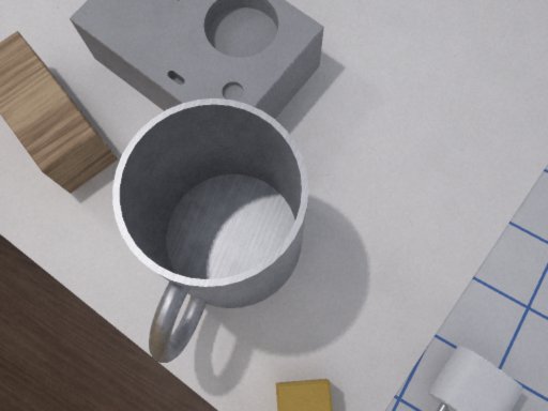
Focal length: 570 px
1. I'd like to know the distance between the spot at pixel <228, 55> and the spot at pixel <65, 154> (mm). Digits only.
115
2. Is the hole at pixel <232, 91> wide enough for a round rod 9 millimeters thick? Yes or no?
yes
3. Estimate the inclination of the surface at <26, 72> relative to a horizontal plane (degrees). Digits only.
0
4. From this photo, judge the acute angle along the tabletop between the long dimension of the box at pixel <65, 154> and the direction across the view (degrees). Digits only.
52
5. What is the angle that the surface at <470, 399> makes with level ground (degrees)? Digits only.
0
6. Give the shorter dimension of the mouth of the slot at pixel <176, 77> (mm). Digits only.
5
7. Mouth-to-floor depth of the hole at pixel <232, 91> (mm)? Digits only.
4
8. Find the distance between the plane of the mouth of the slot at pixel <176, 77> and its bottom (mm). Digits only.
8
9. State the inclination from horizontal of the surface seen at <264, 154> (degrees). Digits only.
90
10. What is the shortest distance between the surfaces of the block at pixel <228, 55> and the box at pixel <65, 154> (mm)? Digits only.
29
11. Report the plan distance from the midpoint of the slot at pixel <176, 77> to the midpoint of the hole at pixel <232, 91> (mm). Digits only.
35
